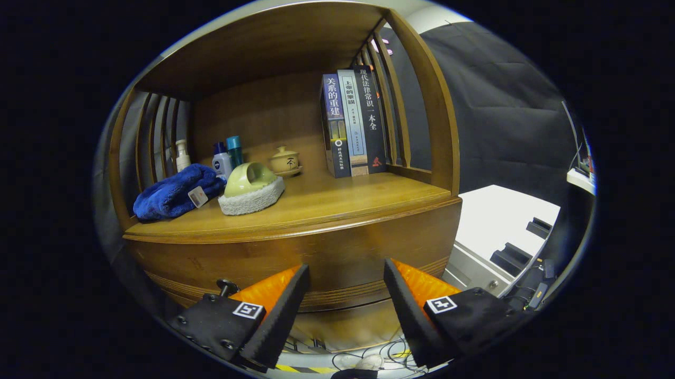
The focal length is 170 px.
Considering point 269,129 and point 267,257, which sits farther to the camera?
point 269,129

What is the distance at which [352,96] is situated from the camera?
300 millimetres

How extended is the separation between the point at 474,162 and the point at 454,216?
1038 millimetres

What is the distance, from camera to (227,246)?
13.6 centimetres

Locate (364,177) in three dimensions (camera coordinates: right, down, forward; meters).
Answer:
(0.050, -0.027, 0.322)

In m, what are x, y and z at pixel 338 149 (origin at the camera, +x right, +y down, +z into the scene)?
(0.002, -0.089, 0.329)

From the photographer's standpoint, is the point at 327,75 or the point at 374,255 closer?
the point at 374,255

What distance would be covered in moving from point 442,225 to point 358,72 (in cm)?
36.2

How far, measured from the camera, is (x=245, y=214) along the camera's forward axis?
0.635 feet

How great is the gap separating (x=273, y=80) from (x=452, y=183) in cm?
60.0

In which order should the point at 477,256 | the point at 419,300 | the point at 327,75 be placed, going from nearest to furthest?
the point at 419,300, the point at 477,256, the point at 327,75

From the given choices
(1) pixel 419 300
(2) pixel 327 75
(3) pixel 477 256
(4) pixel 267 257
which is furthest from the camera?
(2) pixel 327 75

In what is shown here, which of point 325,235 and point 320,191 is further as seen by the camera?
point 320,191

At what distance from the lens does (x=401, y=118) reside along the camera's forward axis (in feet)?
0.821

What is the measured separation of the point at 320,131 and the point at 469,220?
1.676 ft

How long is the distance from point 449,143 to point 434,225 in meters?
0.103

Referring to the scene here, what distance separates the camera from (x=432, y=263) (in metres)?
0.173

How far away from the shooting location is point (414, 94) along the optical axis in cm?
82.1

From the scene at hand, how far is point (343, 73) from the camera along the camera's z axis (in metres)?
0.285

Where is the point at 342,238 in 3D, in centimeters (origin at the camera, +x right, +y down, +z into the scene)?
(0.4, 5.0, 14.8)

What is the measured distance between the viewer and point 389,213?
0.514 ft

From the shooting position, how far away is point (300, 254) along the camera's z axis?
14.6 cm

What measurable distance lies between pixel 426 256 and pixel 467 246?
162 millimetres
